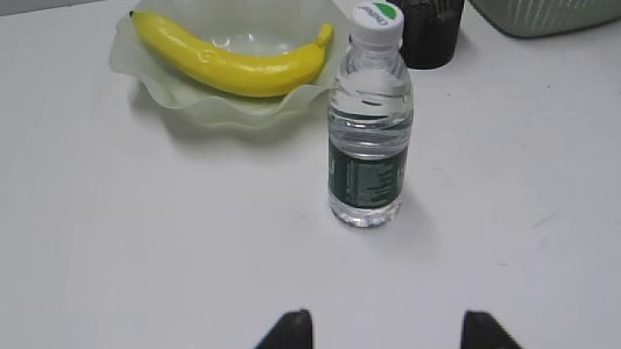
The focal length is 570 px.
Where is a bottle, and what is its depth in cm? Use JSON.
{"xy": [371, 104], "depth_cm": 36.3}
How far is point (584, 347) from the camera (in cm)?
39.0
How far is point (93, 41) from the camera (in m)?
0.589
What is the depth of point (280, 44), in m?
0.599
